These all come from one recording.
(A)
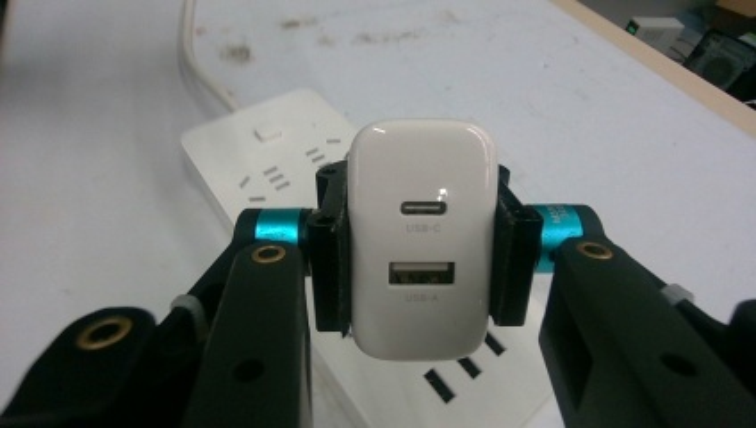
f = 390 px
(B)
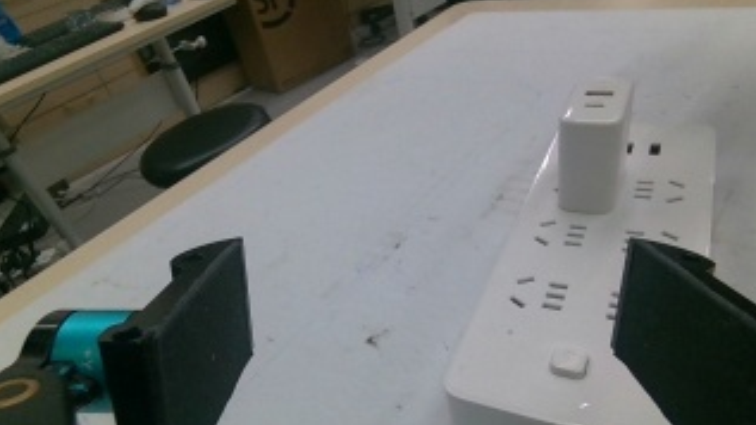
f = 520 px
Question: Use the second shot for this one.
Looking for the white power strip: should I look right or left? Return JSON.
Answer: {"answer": "right"}

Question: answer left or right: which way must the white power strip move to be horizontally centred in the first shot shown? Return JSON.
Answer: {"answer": "right"}

